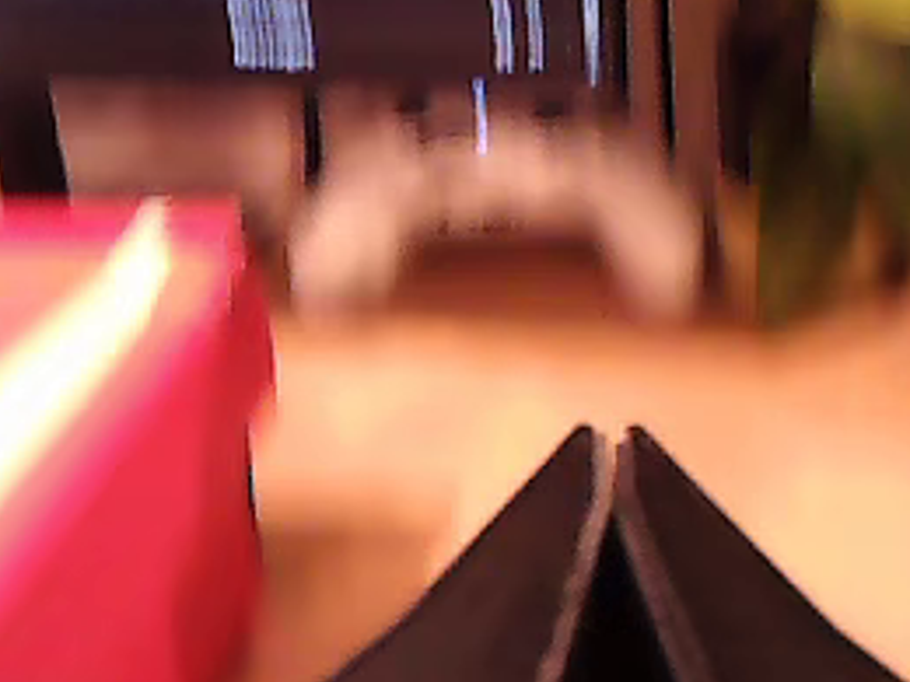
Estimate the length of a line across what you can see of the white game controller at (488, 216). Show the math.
True size ~ 15.0 cm
Opposite edges: (303, 212), (698, 221)
Size in pixels = sqrt((698 - 303)**2 + (221 - 212)**2) = 395 px
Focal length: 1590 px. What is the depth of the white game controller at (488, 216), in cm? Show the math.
Distance = focal length * true size / size in pixels = 1590 * 15.0 / 395 = 60.4 cm
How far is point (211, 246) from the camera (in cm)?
39.1
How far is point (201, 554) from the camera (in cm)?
37.8
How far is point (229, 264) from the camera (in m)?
0.389
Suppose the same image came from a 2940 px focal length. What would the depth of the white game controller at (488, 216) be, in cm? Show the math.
Distance = focal length * true size / size in pixels = 2940 * 15.0 / 395 = 111.6 cm
